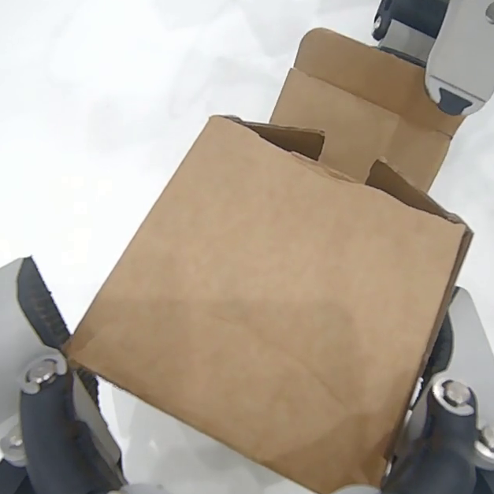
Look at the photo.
From the viewpoint of this photo, the carton near column 276, row 313 is 0.094 meters away.
The carton near column 276, row 313 is approximately 0.080 meters in width.
